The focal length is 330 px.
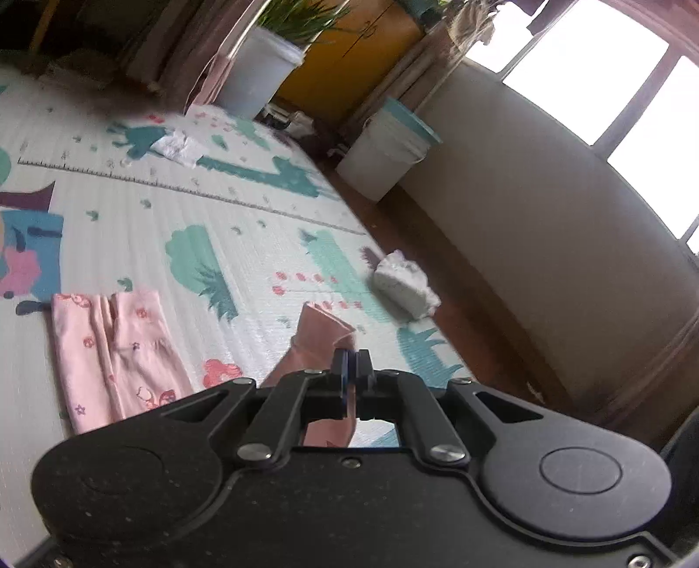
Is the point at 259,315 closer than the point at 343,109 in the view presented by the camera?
Yes

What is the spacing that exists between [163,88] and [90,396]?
0.792m

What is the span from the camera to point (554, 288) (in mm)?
1295

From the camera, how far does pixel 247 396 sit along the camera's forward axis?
0.274 feet

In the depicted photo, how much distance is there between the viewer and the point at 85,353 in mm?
248

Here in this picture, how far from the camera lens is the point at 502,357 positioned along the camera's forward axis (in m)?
1.141

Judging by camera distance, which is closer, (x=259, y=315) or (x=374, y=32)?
(x=259, y=315)

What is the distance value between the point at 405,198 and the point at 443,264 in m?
0.457

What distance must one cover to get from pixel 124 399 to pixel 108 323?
0.093 m

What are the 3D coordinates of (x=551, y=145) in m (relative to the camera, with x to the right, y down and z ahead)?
(1.003, -0.683, 1.302)

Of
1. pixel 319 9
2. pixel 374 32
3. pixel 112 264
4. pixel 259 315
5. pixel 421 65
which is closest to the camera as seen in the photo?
pixel 112 264

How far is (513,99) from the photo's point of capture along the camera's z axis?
140.0 cm

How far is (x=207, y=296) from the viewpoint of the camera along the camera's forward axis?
0.435 meters

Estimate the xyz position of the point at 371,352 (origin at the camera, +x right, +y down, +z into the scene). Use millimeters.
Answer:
(38, 137, 614)

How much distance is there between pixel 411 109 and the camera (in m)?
1.701

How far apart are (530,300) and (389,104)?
1.120 meters

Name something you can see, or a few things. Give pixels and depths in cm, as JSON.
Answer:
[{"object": "planter", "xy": [258, 74], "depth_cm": 102.8}]

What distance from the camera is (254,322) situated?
1.528 ft
